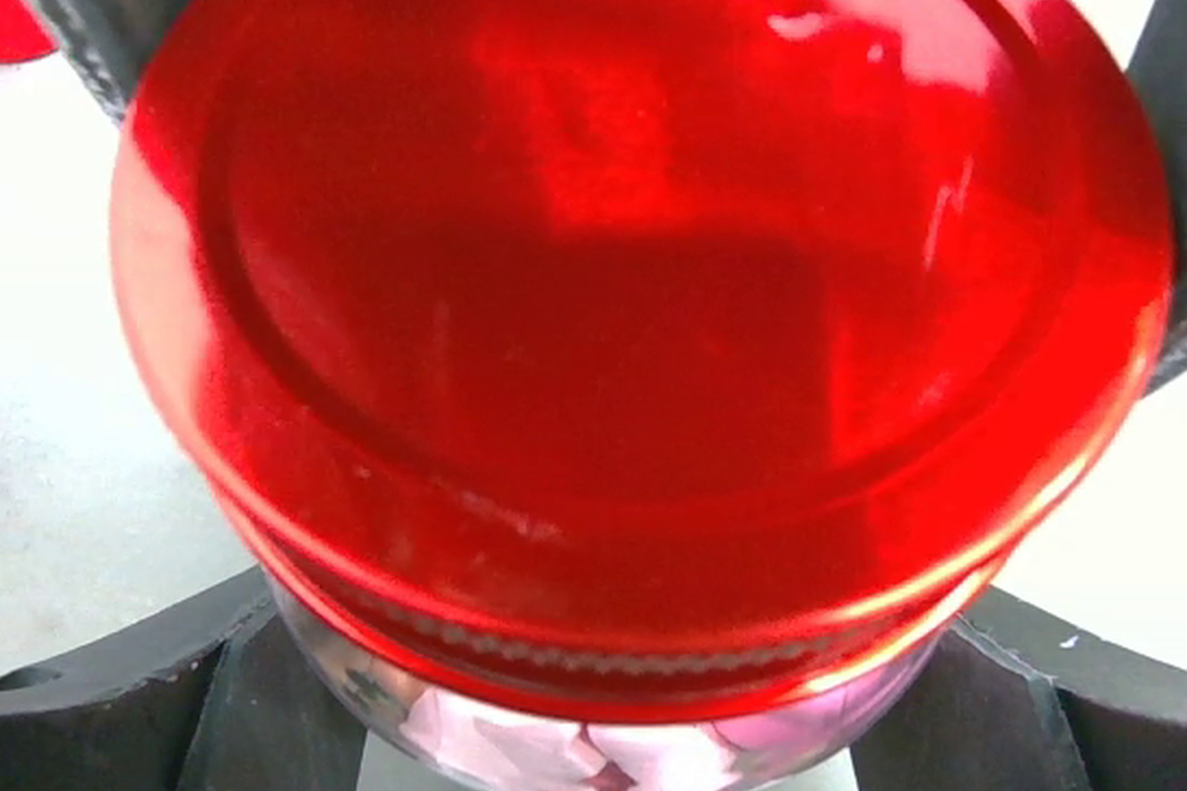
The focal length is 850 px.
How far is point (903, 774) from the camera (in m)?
0.10
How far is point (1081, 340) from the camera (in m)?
0.05
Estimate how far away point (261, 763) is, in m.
0.09
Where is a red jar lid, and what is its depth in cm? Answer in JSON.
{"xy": [640, 281], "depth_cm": 5.2}
